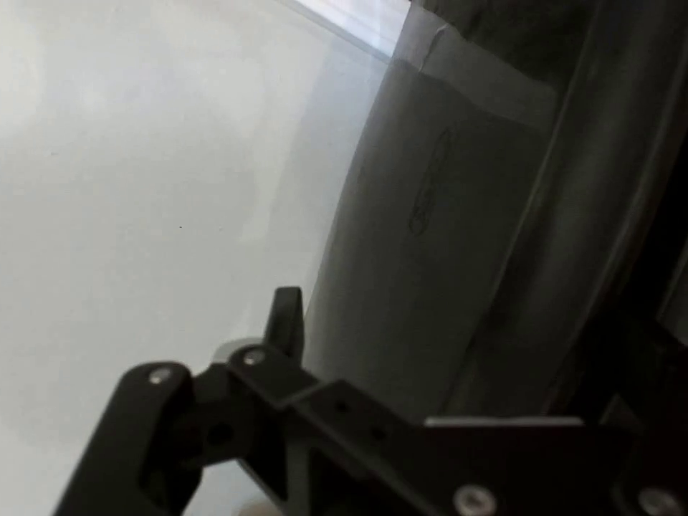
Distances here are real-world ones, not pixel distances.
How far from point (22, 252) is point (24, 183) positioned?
0.154 ft

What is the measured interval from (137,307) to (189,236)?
6.6 cm

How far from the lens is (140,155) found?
0.387 metres

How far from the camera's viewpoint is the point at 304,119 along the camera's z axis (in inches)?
17.43

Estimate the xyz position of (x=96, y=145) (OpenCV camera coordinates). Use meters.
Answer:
(-0.174, -0.079, 0.372)

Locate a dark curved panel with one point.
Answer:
(438, 272)

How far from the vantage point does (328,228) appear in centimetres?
46.3

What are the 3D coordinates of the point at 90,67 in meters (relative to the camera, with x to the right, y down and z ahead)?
(-0.174, -0.132, 0.364)

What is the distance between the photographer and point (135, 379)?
105 millimetres

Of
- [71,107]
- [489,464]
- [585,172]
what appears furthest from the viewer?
[71,107]

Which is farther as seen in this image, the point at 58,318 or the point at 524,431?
the point at 58,318

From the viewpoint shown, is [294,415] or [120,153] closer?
[294,415]

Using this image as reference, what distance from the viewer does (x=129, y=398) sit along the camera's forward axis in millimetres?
100

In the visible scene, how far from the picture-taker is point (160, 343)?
41.4cm

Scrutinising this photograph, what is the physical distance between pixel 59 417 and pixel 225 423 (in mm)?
344

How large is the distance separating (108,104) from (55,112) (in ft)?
0.112

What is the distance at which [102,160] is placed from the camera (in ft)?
1.233

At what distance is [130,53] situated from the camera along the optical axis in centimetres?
37.5
